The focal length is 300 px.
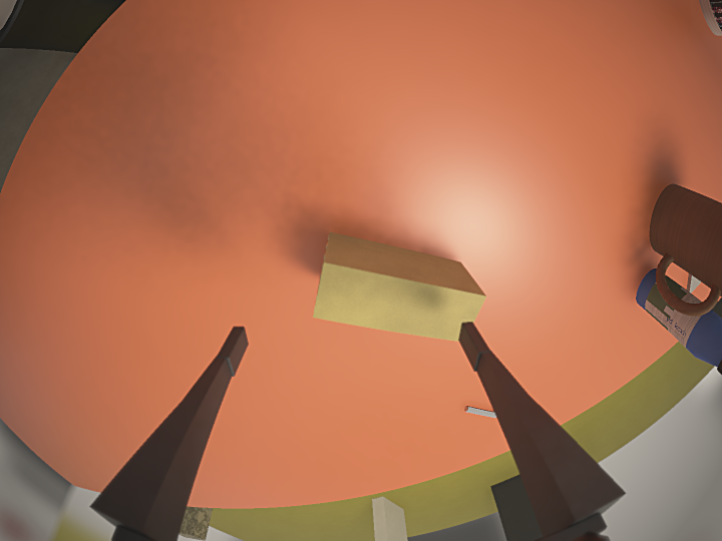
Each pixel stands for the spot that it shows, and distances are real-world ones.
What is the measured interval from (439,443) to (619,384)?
0.261 meters

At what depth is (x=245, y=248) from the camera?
176 millimetres

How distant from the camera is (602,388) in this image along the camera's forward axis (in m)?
0.271

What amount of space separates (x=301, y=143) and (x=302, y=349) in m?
0.141

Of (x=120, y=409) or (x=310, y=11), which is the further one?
(x=120, y=409)

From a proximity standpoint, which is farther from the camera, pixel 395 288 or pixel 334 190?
pixel 334 190

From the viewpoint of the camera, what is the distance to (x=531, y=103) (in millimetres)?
140

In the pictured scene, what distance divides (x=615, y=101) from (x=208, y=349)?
359 mm

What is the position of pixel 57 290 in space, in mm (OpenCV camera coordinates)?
(-291, 19, 182)

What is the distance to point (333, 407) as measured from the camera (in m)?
0.244

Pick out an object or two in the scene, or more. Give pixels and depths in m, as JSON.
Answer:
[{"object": "block", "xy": [395, 289], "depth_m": 0.143}, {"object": "mug", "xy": [685, 243], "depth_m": 0.137}, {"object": "bottle", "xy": [683, 323], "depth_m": 0.145}]

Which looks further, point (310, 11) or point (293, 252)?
point (293, 252)

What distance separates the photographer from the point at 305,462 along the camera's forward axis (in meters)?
0.292

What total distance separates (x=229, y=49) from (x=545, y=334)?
0.304 m

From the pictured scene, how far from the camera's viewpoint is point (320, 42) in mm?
125

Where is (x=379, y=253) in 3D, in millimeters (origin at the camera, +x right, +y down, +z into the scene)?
(10, -9, 161)

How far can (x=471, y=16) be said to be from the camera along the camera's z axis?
117mm

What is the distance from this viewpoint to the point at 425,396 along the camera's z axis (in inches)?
9.52
